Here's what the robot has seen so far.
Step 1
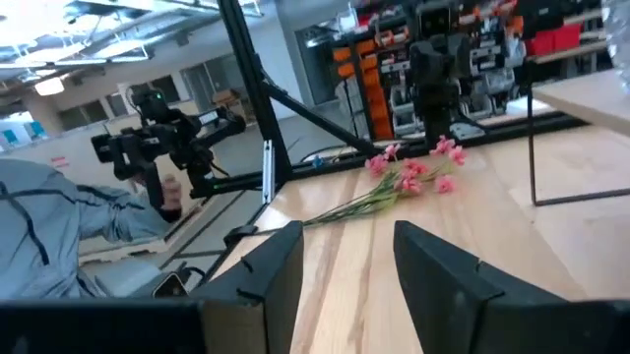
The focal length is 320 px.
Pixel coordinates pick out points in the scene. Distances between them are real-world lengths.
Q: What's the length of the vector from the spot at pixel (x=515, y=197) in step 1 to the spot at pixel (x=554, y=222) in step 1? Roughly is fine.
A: Around 74 millimeters, point to point.
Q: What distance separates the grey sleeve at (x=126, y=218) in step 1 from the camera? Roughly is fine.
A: Roughly 711 millimeters from the viewpoint.
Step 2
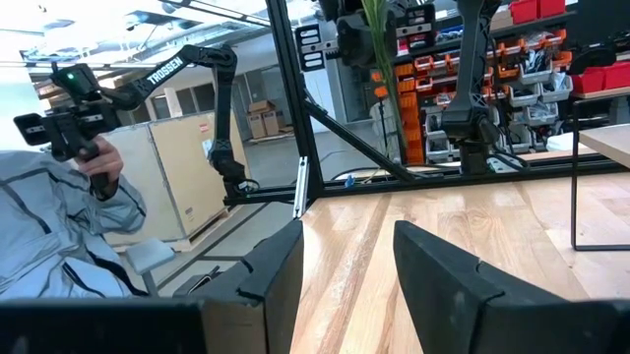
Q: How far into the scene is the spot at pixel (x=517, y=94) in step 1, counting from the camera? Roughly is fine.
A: It's about 1943 millimeters away.
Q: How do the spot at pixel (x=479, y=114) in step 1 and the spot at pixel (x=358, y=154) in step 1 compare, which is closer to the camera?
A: The spot at pixel (x=358, y=154) in step 1 is nearer.
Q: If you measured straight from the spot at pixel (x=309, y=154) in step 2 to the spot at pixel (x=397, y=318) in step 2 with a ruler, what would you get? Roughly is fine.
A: Around 473 millimeters, point to point.
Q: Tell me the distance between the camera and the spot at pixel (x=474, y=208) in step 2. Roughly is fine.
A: Looks like 543 millimeters.
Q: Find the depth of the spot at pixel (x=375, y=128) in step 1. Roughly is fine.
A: The camera is 2668 millimeters from the spot at pixel (x=375, y=128) in step 1.
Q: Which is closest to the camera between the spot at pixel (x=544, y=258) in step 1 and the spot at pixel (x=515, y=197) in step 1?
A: Looks like the spot at pixel (x=544, y=258) in step 1.
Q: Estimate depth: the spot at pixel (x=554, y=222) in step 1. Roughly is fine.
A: 355 millimeters from the camera.
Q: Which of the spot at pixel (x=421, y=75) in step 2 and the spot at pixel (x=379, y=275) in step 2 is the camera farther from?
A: The farther one is the spot at pixel (x=421, y=75) in step 2.
